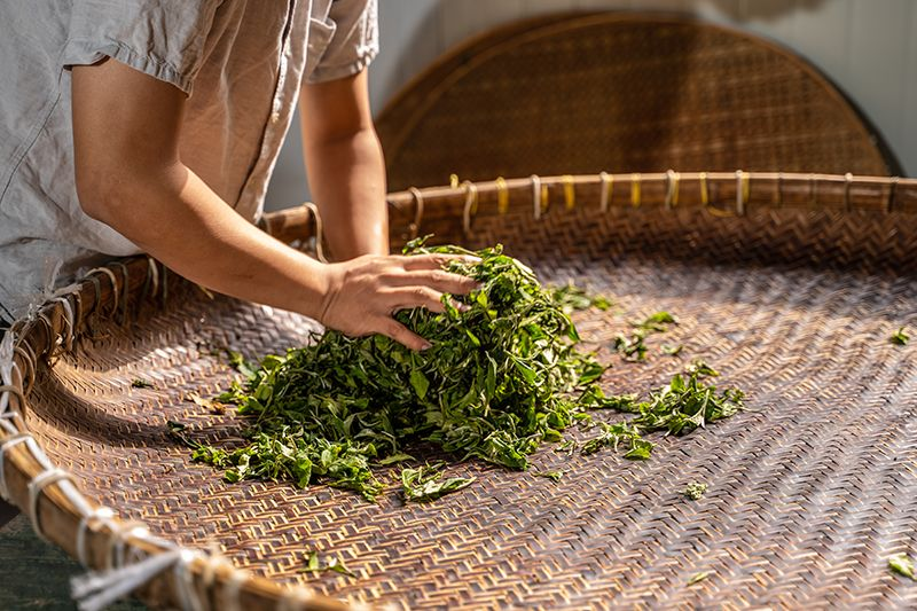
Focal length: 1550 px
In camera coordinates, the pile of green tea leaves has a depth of 132 centimetres.
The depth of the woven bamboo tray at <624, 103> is 252 centimetres.
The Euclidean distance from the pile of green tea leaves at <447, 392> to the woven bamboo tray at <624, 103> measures 129 centimetres.
